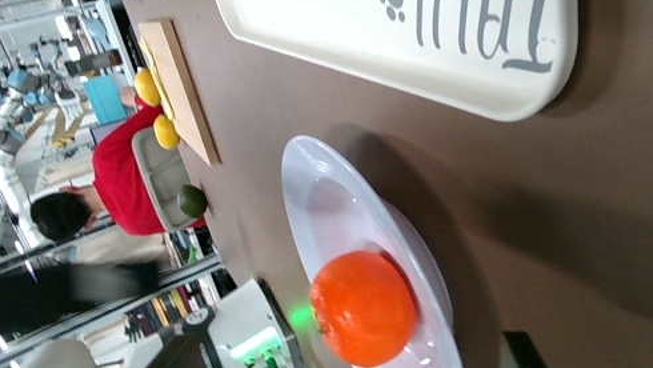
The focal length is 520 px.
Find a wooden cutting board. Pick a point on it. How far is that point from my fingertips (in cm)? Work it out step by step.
Where the fingertips would meet: pixel (351, 340), depth ≈ 16.4 cm
Wooden cutting board: pixel (159, 40), depth ≈ 84.6 cm
Forward = object depth - fingertip depth = 84.6 - 16.4 = 68.2 cm
Right of the fingertips ≈ -36.2 cm
Down from the fingertips ≈ -24.4 cm
Straight-line distance = √(forward² + right² + down²) = √(68.2² + (-36.2)² + (-24.4)²) = 81.0 cm
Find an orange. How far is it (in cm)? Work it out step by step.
Pixel: (363, 303)
Edge pixels: (345, 255), (385, 361)
Size in pixels = √((385 - 345)² + (361 - 255)²) = 113 px
Actual size ≈ 7.0 cm
Depth = focal length · actual size / size in pixels = 520 · 7.0 / 113 = 32.2 cm
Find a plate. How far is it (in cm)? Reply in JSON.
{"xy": [336, 214], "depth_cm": 37.1}
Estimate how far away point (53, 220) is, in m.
1.933
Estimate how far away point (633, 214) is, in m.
0.166
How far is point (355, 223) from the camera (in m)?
0.360
